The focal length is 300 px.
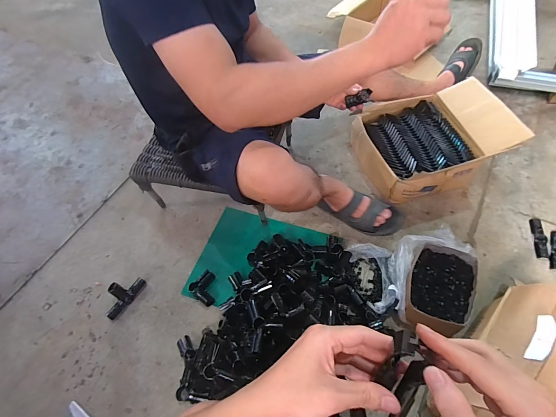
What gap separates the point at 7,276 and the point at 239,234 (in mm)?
723

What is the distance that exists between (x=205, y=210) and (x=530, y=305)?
2.904 feet

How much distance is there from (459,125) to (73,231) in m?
1.318

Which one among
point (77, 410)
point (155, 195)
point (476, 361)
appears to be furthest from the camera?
point (155, 195)

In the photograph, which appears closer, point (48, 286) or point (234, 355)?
point (234, 355)

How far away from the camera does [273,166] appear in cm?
53.4

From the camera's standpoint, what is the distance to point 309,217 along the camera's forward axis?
980mm

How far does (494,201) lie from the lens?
0.959 metres

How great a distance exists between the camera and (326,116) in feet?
4.146

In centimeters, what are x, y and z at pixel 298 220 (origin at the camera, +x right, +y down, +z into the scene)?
(6.5, 3.8, 98.2)

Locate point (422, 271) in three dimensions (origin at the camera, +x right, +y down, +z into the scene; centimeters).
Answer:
(39.2, 17.0, 82.0)

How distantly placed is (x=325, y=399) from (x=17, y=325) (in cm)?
99.3

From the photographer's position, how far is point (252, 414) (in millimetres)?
279

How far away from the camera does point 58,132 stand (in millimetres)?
1294

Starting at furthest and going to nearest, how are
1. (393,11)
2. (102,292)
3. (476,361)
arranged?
(102,292) > (393,11) > (476,361)

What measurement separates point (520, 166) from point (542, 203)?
0.150m

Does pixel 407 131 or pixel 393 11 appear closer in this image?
pixel 393 11

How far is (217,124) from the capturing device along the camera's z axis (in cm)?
51.3

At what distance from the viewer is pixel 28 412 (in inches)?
29.29

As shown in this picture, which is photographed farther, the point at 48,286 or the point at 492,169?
the point at 492,169

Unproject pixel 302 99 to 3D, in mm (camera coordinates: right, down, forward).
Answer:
(40, -178, 496)

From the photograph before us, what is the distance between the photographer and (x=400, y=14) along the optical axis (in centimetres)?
43.9

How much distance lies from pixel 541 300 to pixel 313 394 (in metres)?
0.587
